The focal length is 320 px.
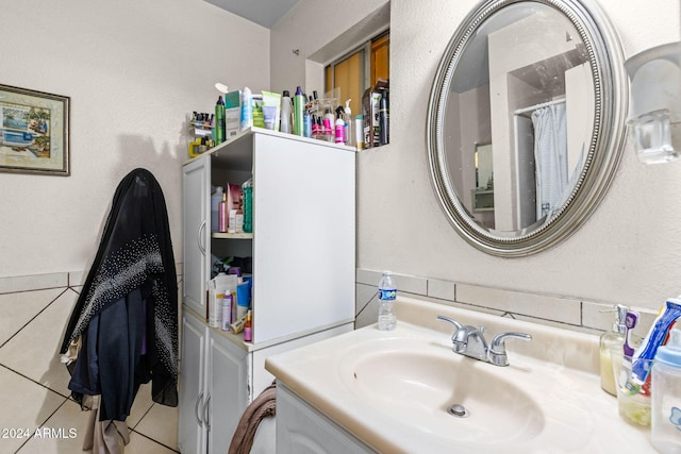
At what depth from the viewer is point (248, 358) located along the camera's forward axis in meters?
1.02

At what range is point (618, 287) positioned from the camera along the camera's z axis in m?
0.69

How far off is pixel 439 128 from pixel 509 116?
0.67ft

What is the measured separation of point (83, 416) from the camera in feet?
4.42

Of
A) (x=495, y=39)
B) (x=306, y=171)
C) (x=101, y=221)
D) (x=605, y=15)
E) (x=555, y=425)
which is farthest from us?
(x=101, y=221)

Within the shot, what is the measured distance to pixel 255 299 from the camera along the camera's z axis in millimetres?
1016

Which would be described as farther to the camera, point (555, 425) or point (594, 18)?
point (594, 18)

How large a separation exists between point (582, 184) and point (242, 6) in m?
1.83

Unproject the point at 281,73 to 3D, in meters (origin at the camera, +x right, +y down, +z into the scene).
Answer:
(-0.34, -0.88, 1.82)

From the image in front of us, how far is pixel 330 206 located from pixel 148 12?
4.39 ft

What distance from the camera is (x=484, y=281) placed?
35.7 inches

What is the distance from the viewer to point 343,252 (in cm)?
124

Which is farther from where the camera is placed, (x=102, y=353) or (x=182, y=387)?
(x=182, y=387)

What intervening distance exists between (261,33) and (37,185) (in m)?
1.38

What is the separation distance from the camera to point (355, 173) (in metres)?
1.31

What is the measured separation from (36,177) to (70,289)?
1.57 feet

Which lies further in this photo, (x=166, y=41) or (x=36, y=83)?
(x=166, y=41)

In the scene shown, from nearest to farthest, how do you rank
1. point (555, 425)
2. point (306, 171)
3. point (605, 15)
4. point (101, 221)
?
1. point (555, 425)
2. point (605, 15)
3. point (306, 171)
4. point (101, 221)

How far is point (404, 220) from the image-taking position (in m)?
1.12

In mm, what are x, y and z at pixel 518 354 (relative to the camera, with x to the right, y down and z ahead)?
(454, 325, 809)

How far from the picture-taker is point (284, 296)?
3.55ft

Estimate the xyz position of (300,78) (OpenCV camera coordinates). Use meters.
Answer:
(-0.21, -0.78, 1.66)

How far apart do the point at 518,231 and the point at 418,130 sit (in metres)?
0.47
